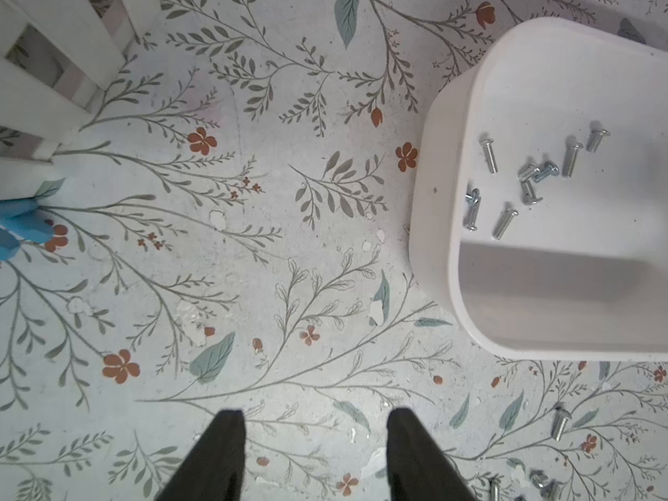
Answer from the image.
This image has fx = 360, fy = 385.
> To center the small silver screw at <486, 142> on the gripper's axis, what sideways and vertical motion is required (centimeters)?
right by 11.0, up by 2.7
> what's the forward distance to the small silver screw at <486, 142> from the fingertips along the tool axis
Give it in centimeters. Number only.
17.6
